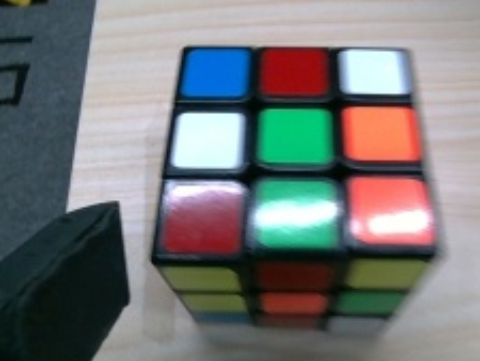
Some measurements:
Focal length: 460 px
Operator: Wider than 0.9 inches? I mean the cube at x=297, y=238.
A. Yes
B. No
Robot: A
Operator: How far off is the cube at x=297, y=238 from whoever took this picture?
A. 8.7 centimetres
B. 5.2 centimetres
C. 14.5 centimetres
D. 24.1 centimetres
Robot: A
